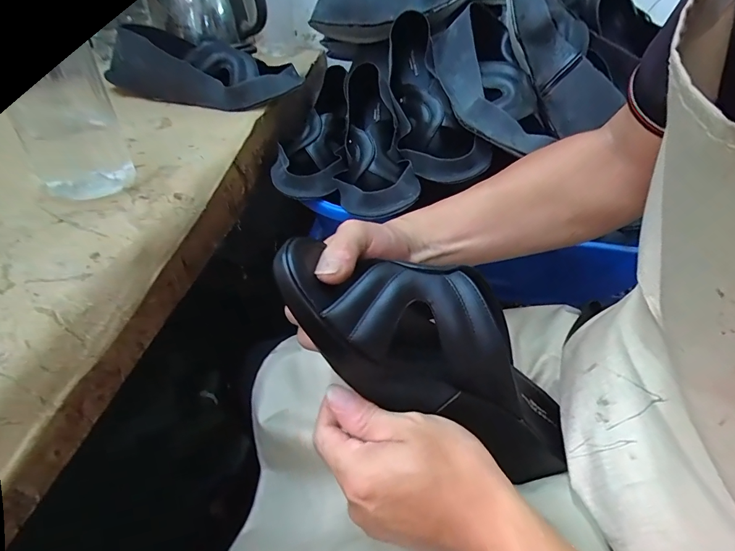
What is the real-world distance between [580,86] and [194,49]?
0.445m

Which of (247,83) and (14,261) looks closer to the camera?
(14,261)

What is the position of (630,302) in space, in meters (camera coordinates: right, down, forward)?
(0.181, 0.019, 0.269)

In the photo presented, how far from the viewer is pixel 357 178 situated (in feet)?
1.448

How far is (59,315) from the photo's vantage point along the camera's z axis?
23.8 centimetres

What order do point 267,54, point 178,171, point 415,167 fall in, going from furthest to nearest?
1. point 267,54
2. point 415,167
3. point 178,171

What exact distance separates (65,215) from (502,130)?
40.1 centimetres

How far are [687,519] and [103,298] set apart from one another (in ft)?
1.149

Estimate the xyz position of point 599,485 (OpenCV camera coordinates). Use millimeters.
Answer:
(134, 121, 226)

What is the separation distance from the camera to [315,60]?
0.741 metres

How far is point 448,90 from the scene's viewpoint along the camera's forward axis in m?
0.455

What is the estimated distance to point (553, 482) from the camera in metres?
0.269

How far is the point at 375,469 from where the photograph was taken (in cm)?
22.0

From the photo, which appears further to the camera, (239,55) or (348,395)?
(239,55)

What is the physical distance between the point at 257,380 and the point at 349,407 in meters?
0.202

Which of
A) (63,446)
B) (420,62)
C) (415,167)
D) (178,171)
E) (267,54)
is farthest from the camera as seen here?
(267,54)

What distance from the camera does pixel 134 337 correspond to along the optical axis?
11.89 inches

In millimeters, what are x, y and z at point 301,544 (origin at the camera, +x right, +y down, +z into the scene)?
(-55, 224, 325)

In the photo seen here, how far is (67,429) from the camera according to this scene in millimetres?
246

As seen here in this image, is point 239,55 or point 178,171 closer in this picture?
point 178,171

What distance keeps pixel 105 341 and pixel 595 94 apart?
1.641 feet

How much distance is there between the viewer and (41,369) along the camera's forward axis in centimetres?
22.2

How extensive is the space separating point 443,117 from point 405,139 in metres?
0.049
